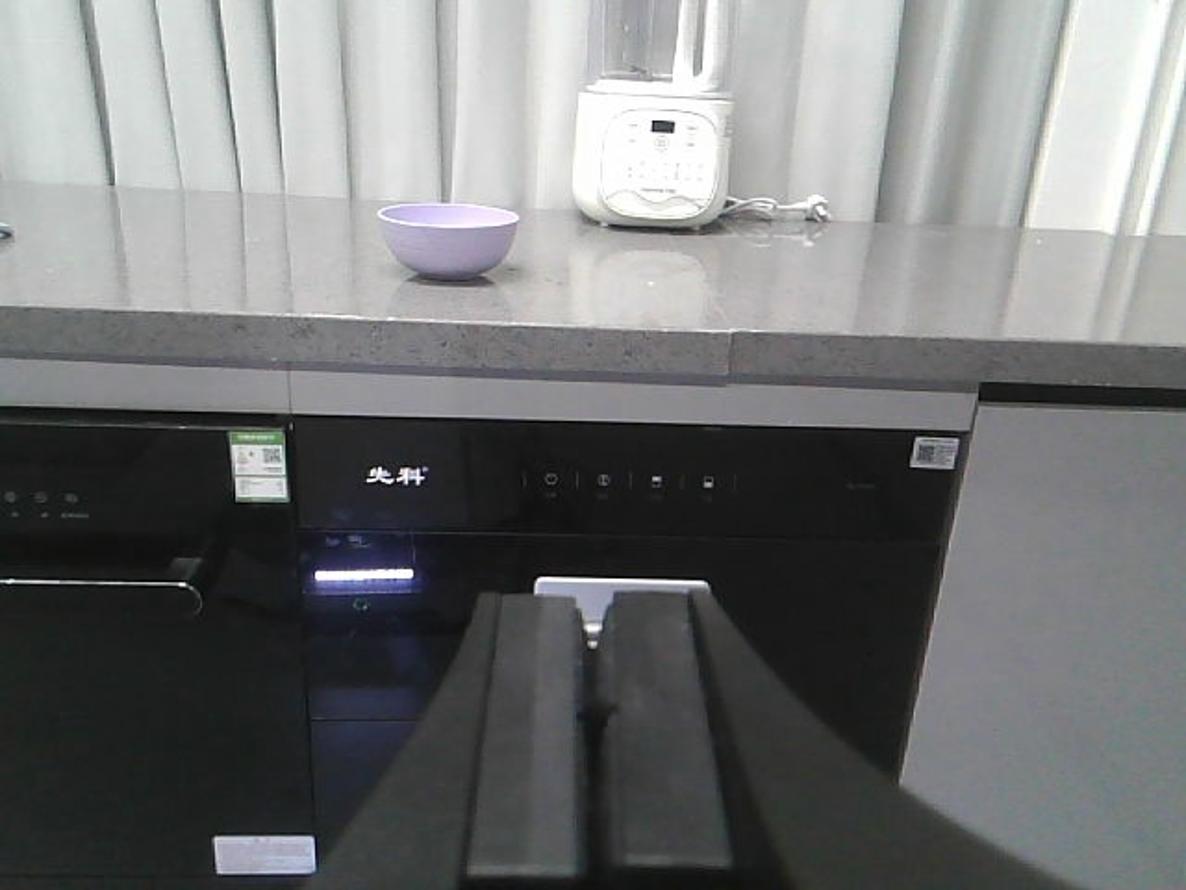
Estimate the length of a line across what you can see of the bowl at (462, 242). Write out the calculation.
Actual span ≈ 11.6 cm
Opposite edges: (385, 238), (510, 245)
Span in the image = √((510 − 385)² + (245 − 238)²) = 125 px
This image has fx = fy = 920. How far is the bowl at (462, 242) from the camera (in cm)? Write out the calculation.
Depth = focal length × actual span ÷ span in the image = 920 × 11.6 ÷ 125 = 85.4 cm
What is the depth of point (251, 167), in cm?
132.1
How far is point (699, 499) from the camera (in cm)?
83.2
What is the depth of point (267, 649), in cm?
85.8
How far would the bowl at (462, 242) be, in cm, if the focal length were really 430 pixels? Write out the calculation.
Depth = focal length × actual span ÷ span in the image = 430 × 11.6 ÷ 125 = 39.9 cm
